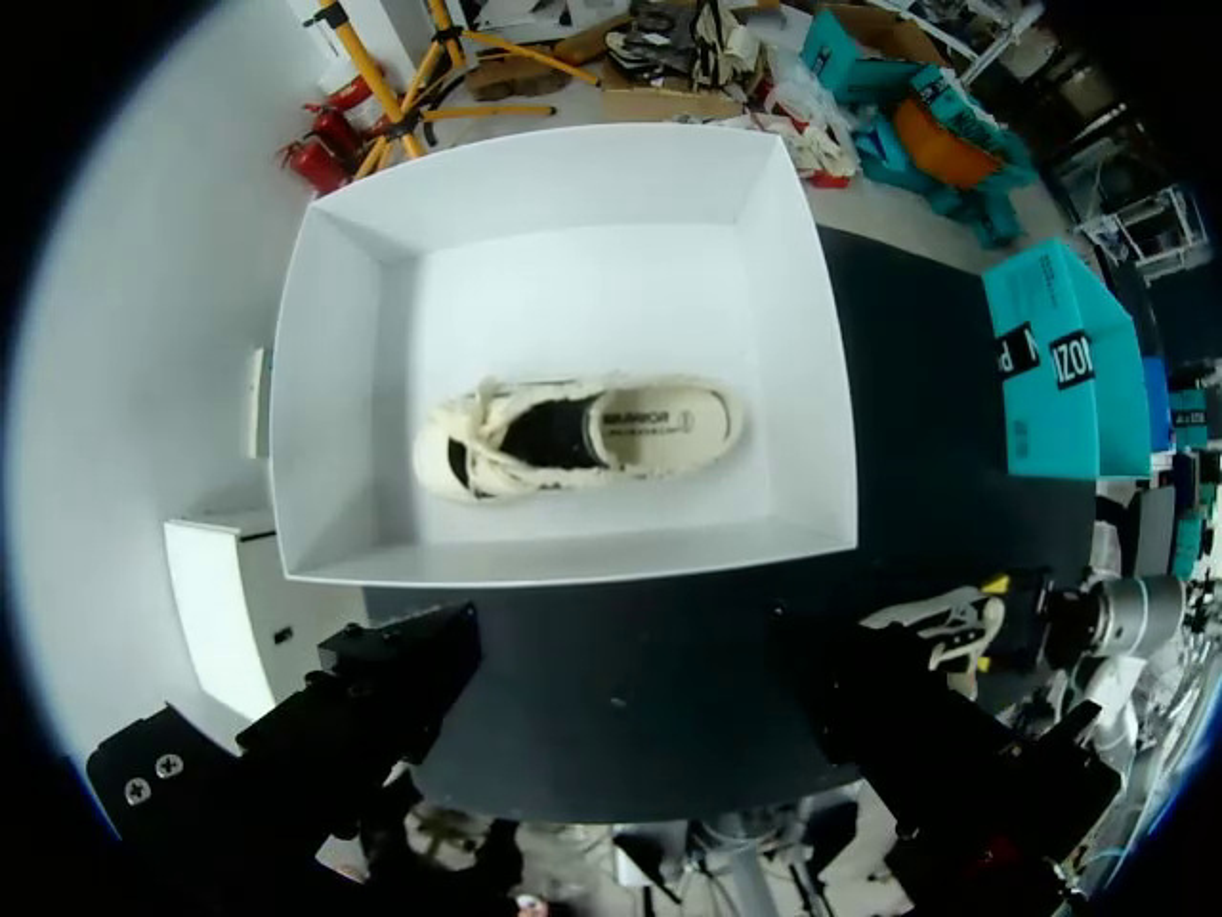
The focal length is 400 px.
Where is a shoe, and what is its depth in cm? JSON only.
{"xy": [506, 440], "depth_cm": 28.3}
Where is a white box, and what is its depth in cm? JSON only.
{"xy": [634, 249], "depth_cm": 33.9}
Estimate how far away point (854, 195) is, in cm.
109.3
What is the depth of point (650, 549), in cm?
27.2
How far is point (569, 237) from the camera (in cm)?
33.8
